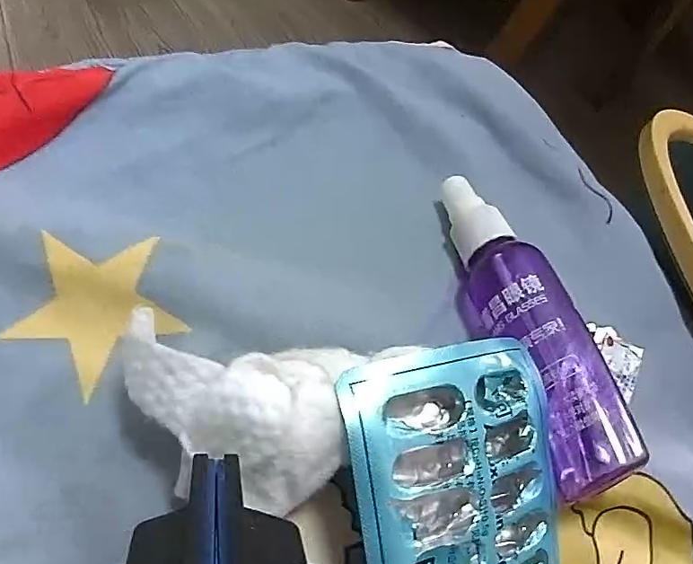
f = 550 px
### How far back from the lens is the spot at pixel (518, 383)?
1: 14.9 cm
2: 36.7 cm
3: 23.4 cm
4: 57.7 cm
1

### From the spot at pixel (309, 65), how far is the spot at pixel (587, 345)?
1: 16.6 cm
2: 5.1 cm
3: 9.2 cm
4: 2.8 cm
1

### Given 36 cm, is the spot at pixel (587, 345) nearer the camera than that?
1: Yes
2: No
1

### Tell me the distance from the camera to the spot at pixel (74, 435).
1: 36.1 cm
2: 12.6 cm
3: 21.4 cm
2

### quick q: the spot at pixel (263, 421) farther from cam than the spot at pixel (309, 65)?
1: Yes
2: No
2

